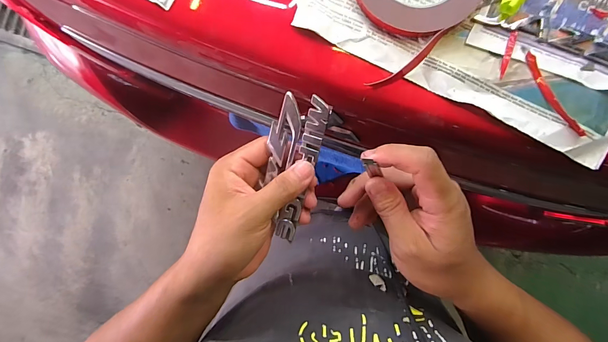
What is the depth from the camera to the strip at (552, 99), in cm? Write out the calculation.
Opposite edges: (525, 54), (581, 137)
True size across the view ≈ 9.0 cm
Size in the image = √((581 - 525)² + (137 - 54)²) = 100 px
Focal length ≈ 320 px
Depth = focal length · true size / size in the image = 320 · 9.0 / 100 = 28.8 cm
